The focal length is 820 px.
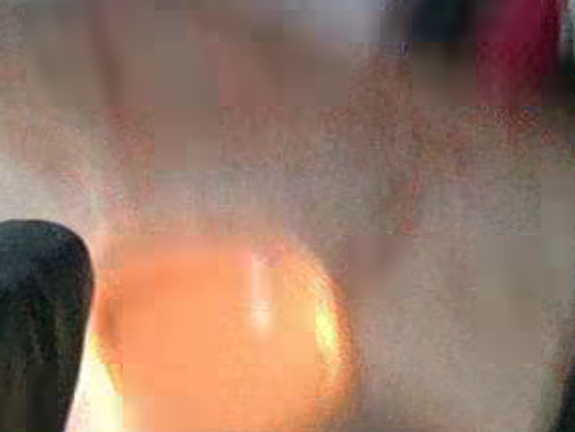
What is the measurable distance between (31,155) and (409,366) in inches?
11.21

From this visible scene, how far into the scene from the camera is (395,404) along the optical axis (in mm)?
436

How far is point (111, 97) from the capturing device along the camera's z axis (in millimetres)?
632

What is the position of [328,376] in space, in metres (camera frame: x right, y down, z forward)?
(0.018, 0.072, 0.362)

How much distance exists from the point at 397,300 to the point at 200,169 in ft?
0.562

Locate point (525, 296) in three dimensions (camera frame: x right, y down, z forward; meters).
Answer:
(0.163, 0.055, 0.550)

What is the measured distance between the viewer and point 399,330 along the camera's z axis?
0.488 metres

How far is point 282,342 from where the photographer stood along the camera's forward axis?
1.256 feet

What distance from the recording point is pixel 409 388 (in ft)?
1.472

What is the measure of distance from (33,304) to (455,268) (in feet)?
1.627

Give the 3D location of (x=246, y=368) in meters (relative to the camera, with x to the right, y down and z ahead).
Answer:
(-0.019, 0.070, 0.370)

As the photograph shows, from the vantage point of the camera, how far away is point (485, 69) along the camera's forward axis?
823mm

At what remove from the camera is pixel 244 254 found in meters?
0.413

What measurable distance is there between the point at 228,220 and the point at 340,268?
0.081 metres

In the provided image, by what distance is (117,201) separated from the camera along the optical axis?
0.522 m

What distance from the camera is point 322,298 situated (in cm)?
39.7

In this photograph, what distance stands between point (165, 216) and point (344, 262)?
4.74 inches
